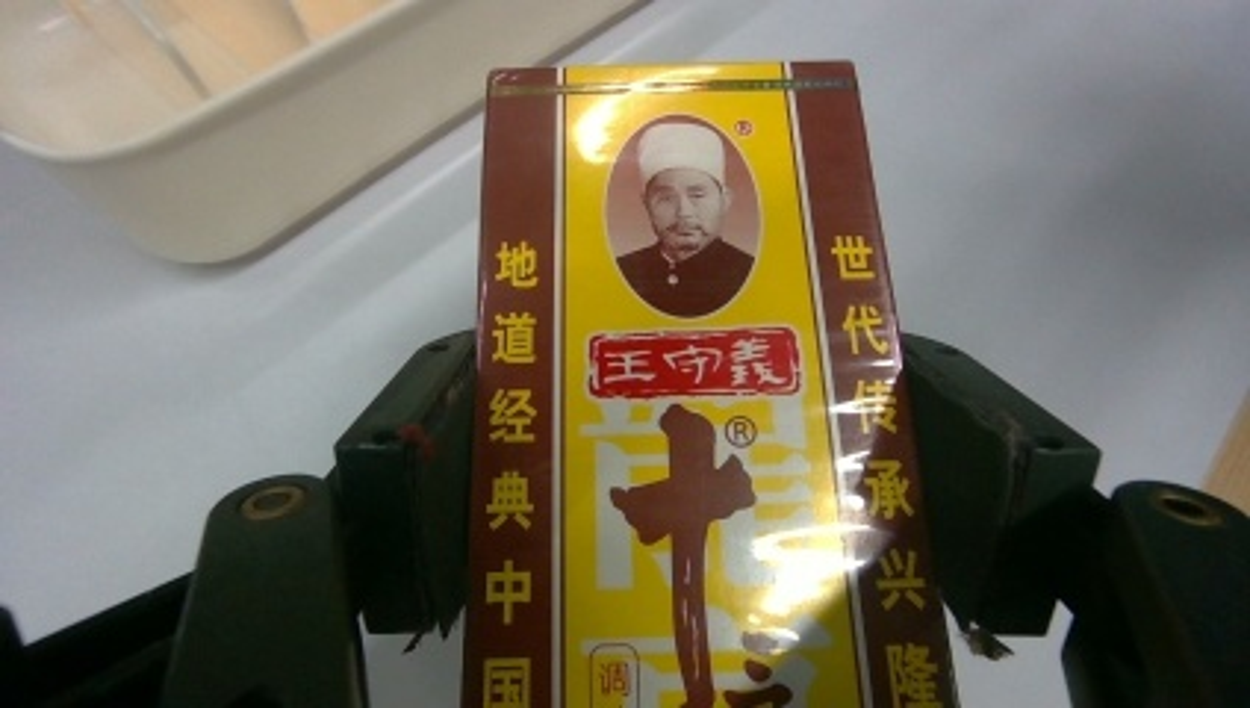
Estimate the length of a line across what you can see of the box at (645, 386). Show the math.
True size ~ 5.0 cm
Opposite edges: (478, 388), (902, 383)
Size in the image = sqrt((902 - 478)**2 + (388 - 383)**2) = 424 px
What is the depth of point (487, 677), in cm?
6.5
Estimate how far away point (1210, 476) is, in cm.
15.4
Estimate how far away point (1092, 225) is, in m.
0.190
